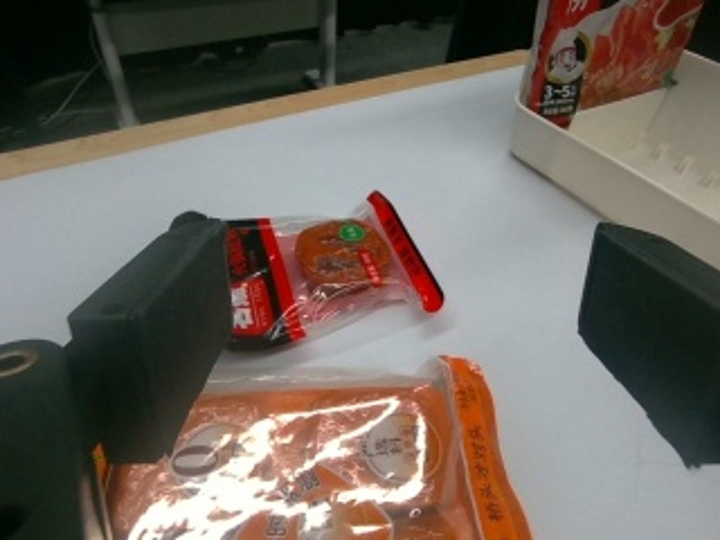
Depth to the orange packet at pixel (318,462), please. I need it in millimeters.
Around 209 mm.
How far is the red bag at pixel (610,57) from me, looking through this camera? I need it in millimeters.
Around 379 mm.
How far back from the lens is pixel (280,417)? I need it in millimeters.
Around 227 mm.
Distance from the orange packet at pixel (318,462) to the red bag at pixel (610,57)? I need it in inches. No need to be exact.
Around 15 in.
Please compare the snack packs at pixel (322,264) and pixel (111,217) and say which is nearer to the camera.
The snack packs at pixel (322,264).
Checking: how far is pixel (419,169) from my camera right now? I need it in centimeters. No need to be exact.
Around 41 cm.
